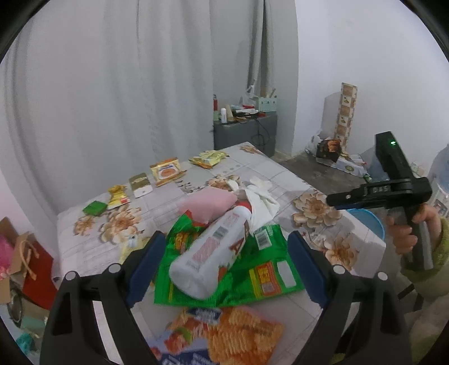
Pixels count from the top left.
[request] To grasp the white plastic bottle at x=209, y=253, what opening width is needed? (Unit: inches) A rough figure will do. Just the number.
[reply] 2
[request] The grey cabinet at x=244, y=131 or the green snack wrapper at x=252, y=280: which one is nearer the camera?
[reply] green snack wrapper
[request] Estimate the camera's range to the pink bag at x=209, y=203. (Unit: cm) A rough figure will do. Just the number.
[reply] 34
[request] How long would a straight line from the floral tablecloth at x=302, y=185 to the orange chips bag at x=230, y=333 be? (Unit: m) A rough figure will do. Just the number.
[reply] 0.38
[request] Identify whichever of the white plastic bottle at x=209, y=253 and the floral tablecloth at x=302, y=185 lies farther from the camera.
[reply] floral tablecloth
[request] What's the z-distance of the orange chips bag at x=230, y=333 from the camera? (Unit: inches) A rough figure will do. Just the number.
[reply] 7
